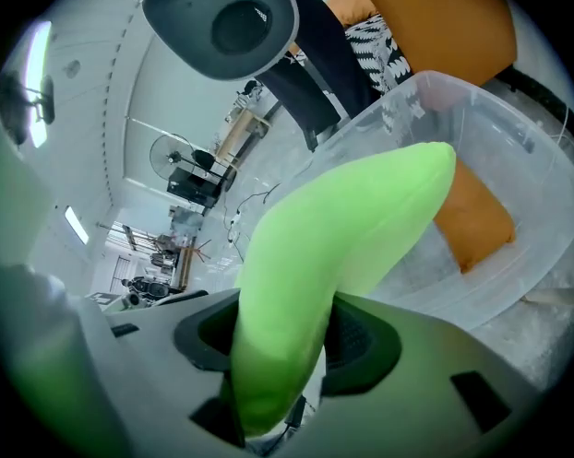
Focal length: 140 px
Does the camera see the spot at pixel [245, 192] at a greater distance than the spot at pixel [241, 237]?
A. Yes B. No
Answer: A
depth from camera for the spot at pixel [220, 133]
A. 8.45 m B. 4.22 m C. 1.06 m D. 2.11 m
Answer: D
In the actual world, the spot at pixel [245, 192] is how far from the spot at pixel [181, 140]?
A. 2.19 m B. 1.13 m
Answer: A
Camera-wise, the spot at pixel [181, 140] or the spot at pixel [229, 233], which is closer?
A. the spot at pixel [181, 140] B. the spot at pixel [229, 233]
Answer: B
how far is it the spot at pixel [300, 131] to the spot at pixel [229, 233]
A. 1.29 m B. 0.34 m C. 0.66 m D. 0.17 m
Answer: A
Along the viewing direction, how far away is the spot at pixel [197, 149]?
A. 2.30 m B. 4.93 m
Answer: A
